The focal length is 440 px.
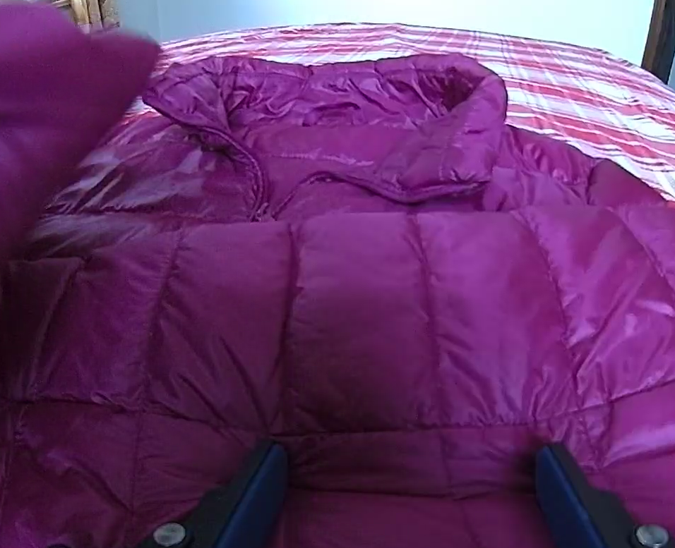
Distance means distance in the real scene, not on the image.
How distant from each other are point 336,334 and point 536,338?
0.180 ft

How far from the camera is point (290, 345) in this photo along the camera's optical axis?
0.12 metres

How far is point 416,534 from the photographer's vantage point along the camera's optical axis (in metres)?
0.08

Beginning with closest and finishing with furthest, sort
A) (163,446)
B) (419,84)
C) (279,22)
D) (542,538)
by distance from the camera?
(542,538)
(163,446)
(419,84)
(279,22)

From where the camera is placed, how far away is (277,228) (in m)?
0.15

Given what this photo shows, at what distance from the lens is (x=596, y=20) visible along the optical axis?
1.50m

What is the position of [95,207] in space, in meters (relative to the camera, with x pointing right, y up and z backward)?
(-0.124, 0.038, -0.197)

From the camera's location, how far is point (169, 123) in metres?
0.27

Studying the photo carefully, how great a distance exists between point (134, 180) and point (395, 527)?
0.21 meters

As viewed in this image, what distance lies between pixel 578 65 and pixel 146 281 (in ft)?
2.52

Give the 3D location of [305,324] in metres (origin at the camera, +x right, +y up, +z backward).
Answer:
(-0.009, -0.014, -0.119)

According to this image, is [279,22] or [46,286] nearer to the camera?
[46,286]

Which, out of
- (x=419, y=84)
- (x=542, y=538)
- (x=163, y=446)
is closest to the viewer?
(x=542, y=538)

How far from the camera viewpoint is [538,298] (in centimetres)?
11.8

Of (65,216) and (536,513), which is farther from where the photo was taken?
(65,216)

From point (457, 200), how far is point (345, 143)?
86 millimetres

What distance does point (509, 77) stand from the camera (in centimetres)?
47.0

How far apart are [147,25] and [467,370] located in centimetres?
236.9

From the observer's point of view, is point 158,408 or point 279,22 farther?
point 279,22

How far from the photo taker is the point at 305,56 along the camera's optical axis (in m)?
0.57

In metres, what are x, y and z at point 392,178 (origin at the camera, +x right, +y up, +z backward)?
(0.023, 0.042, -0.186)

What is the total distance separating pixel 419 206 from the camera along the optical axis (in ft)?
0.57

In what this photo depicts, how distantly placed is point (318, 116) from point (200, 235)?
0.447 ft
